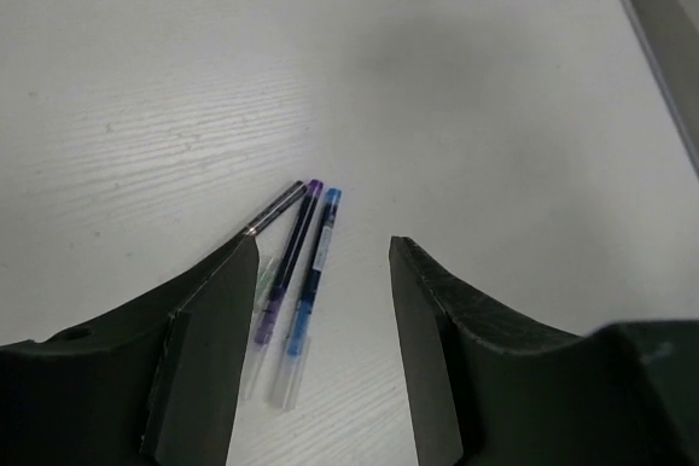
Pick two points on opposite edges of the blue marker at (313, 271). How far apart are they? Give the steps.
Real size ≈ 14.0 cm
Edge pixels: (281, 408), (333, 189)
Size in pixels = sqrt((333 - 281)^2 + (408 - 189)^2) = 225 px
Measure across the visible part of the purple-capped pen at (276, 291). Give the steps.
Real size ≈ 13.7 cm
Edge pixels: (242, 393), (315, 180)
Size in pixels = sqrt((315 - 242)^2 + (393 - 180)^2) = 225 px
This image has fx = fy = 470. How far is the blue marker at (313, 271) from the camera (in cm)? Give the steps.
Depth = focal length * real size / size in pixels = 470 * 14.0 / 225 = 29.2 cm
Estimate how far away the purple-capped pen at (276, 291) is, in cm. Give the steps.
Depth = focal length * real size / size in pixels = 470 * 13.7 / 225 = 28.6 cm
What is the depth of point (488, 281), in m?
0.37
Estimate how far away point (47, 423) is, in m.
0.05
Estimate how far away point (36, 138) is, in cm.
25.0
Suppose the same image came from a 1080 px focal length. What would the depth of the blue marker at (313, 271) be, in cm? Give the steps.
Depth = focal length * real size / size in pixels = 1080 * 14.0 / 225 = 67.2 cm
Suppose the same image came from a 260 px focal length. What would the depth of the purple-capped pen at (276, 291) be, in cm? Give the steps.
Depth = focal length * real size / size in pixels = 260 * 13.7 / 225 = 15.8 cm
